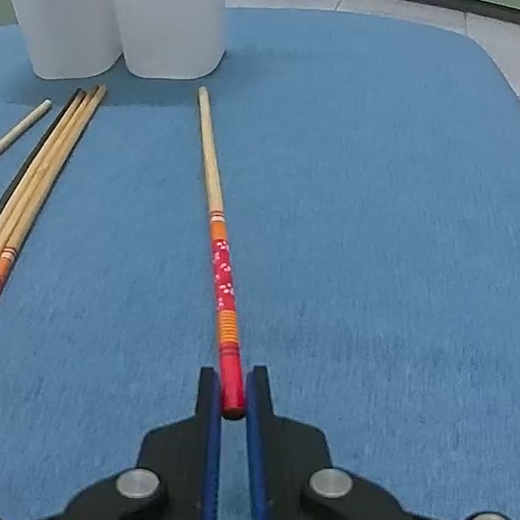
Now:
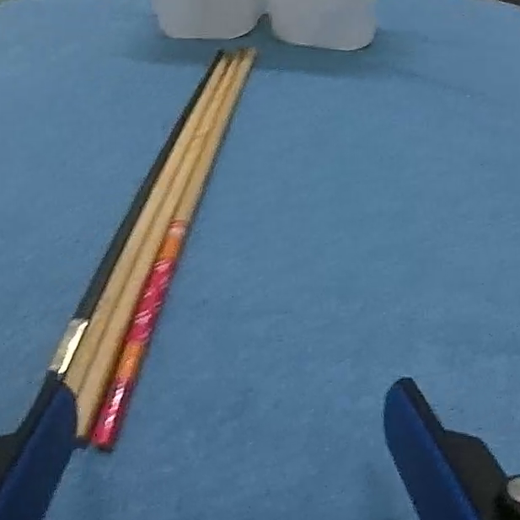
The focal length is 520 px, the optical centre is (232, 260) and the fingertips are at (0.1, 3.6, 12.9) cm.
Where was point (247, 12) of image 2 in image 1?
[107, 50]
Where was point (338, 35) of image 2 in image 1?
[183, 67]
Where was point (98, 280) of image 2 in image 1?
out of view
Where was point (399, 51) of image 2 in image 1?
[244, 75]
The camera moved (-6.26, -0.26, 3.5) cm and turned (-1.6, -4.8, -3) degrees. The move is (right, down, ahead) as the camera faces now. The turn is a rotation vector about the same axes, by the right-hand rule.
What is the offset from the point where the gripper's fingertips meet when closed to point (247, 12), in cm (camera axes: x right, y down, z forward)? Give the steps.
In image 1: (107, 50)
Lens distortion: too large to triangulate
Depth ≈ 30.6 cm
Right of the camera ≈ 1.0 cm
Down from the camera ≈ -15.9 cm
Offset = (right, down, depth) − fingertips = (1.0, -15.9, 30.6) − (0.1, 3.6, 12.9) = (0.9, -19.5, 17.7) cm
If I closed now, would that point be between the fingertips? no
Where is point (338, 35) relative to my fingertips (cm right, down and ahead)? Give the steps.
In image 1: (183, 67)
Lens distortion: too large to triangulate
Depth ≈ 28.8 cm
Right of the camera ≈ 6.4 cm
Down from the camera ≈ -13.5 cm
Offset = (right, down, depth) − fingertips = (6.4, -13.5, 28.8) − (0.1, 3.6, 12.9) = (6.3, -17.1, 15.9) cm
If I closed now, would that point be between the fingertips? no
